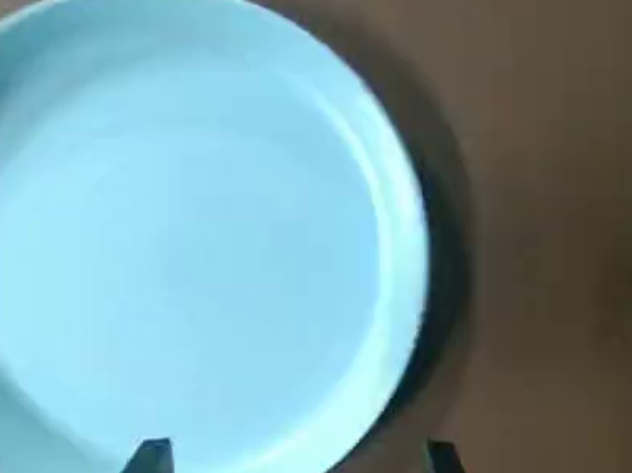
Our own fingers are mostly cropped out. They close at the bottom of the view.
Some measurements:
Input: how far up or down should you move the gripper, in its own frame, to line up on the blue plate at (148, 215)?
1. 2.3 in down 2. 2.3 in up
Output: 2. 2.3 in up
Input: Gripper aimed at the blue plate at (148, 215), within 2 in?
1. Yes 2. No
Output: 2. No
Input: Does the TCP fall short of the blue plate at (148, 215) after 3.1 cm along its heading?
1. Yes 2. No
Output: 1. Yes
